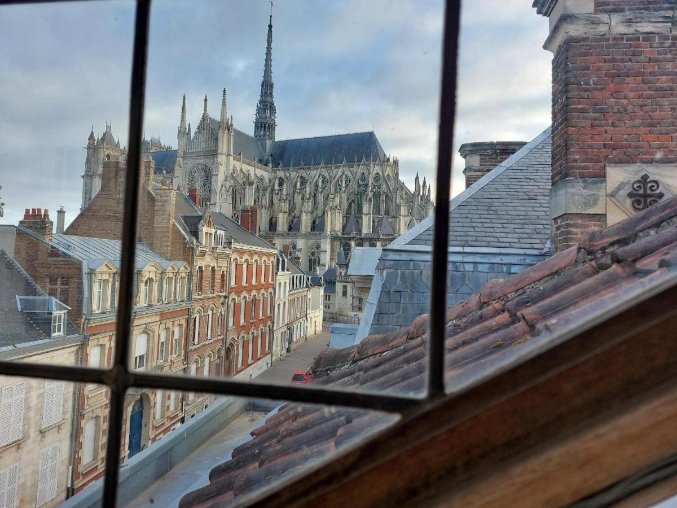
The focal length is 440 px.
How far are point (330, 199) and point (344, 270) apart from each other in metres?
7.56

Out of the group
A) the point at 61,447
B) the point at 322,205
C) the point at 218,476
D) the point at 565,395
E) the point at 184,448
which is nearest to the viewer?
the point at 565,395

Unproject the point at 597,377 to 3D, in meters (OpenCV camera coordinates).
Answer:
(0.32, 0.15, 0.55)

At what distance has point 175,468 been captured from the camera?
91.7 inches

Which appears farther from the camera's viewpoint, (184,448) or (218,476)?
(184,448)

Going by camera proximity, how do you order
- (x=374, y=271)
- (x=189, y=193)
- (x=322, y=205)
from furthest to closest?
1. (x=322, y=205)
2. (x=189, y=193)
3. (x=374, y=271)

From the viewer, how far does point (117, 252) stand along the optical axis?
9055 mm

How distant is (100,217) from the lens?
496 inches

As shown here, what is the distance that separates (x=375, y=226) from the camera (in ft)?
120

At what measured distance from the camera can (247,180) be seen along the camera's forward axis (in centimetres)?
3781

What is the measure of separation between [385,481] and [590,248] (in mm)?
1121

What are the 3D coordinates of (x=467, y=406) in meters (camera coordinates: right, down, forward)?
(0.17, 0.20, 0.57)

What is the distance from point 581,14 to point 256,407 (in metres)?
4.24

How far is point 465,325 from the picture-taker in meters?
1.42

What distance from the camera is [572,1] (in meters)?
3.84

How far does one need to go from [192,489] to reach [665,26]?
192 inches

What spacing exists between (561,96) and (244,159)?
123 feet

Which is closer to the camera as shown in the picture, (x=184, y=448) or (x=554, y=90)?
(x=184, y=448)

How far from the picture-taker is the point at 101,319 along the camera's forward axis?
9.07 meters

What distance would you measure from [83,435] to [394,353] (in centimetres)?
945

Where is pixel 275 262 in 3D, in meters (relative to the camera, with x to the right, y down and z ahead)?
(-3.06, 0.39, 21.34)

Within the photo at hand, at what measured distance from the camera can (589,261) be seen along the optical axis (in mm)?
1315

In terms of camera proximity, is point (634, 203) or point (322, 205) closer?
point (634, 203)
